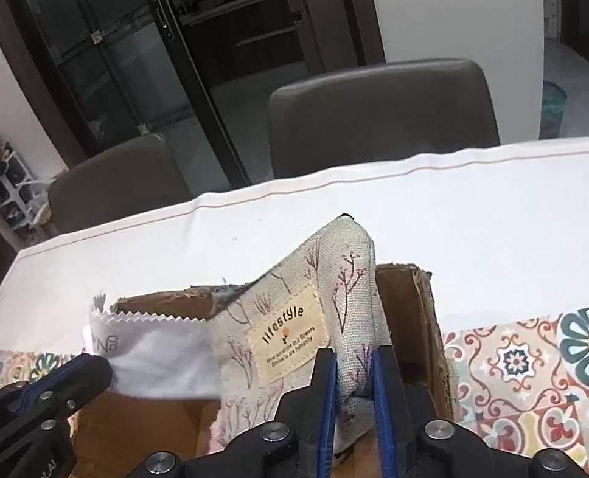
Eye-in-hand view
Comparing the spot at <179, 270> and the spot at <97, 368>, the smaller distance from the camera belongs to the spot at <97, 368>.
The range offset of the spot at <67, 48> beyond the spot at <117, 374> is 115 cm.
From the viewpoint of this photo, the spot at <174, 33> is 127 cm away.
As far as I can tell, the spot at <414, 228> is 44 cm from the camera.
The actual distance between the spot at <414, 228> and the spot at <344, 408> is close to 35 cm.
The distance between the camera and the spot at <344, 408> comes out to 12 cm.
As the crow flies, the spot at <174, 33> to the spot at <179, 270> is 117 cm.
